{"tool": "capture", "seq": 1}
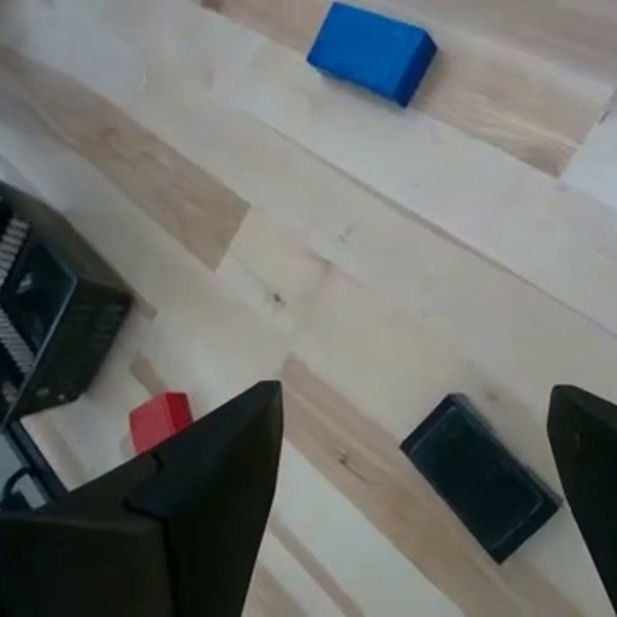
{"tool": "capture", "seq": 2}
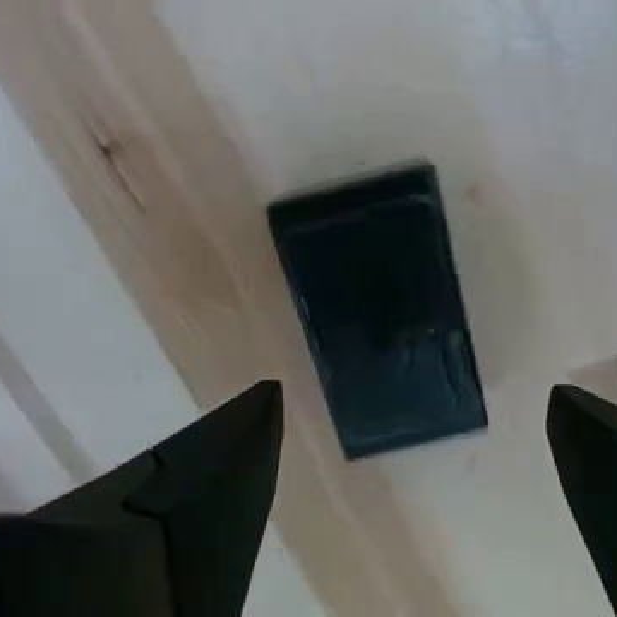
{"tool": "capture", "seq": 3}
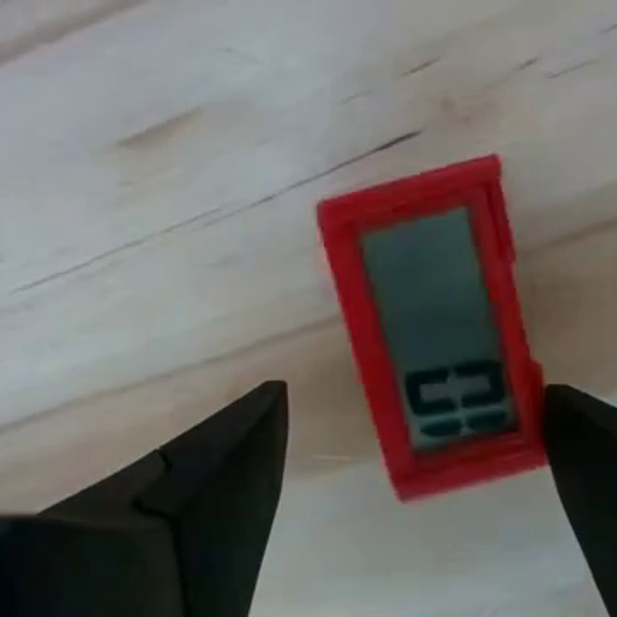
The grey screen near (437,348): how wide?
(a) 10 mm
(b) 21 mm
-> (b)
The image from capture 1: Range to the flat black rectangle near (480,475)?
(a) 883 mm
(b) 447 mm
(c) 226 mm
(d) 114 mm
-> (c)
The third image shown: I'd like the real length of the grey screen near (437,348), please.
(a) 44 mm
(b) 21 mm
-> (a)
